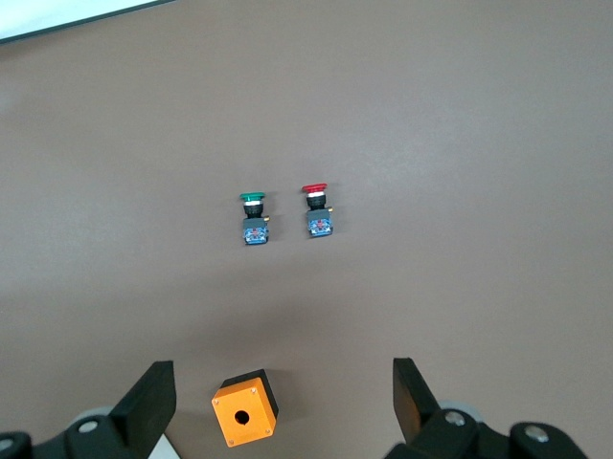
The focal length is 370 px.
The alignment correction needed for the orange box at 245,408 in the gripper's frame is 0.079 m to the left and 0.245 m down.
